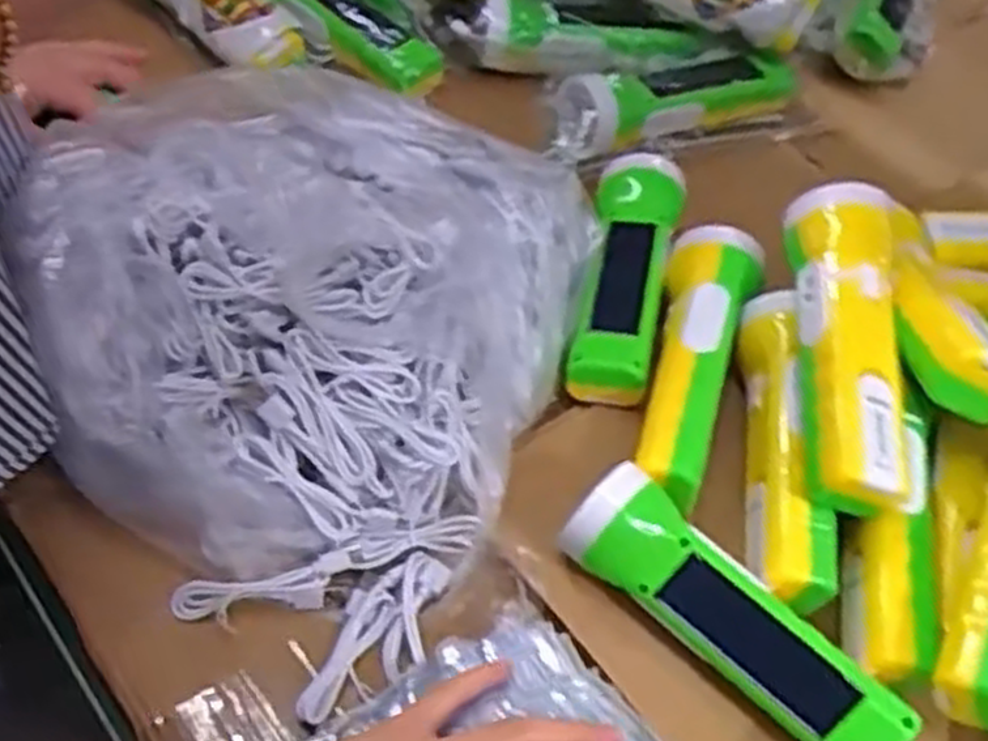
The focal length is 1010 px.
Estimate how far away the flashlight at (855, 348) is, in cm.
48.8
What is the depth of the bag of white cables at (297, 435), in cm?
53.4
